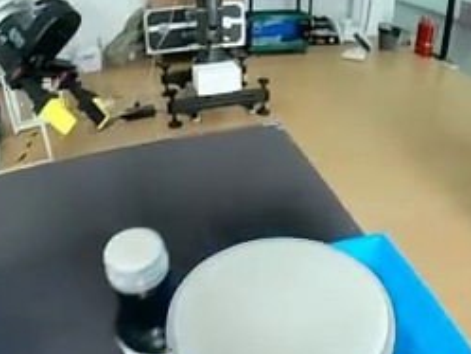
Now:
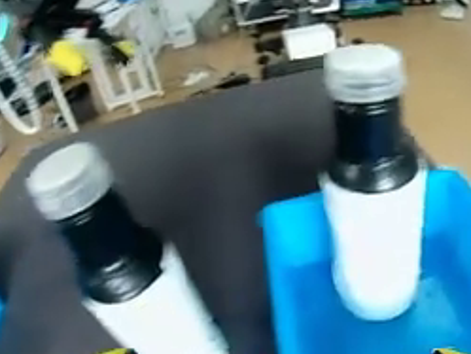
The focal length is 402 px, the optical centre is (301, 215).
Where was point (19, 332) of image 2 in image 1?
out of view
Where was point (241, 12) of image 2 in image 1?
[151, 41]
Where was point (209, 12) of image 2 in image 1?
[118, 37]
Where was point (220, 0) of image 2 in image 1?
[131, 27]
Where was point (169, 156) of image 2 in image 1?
[122, 205]
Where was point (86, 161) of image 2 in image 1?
[155, 248]
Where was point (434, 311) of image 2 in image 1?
hidden
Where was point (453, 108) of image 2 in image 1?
[351, 150]
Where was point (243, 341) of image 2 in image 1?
out of view
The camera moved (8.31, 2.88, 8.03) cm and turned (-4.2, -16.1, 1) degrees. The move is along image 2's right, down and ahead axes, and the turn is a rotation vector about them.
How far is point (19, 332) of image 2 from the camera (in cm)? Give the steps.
Same point in image 1: out of view, so can't triangulate
Depth by eye ~ 34.1 cm
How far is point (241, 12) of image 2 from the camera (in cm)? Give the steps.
Same point in image 1: (151, 41)
Lens distortion: too large to triangulate
Depth by eye ~ 335.1 cm
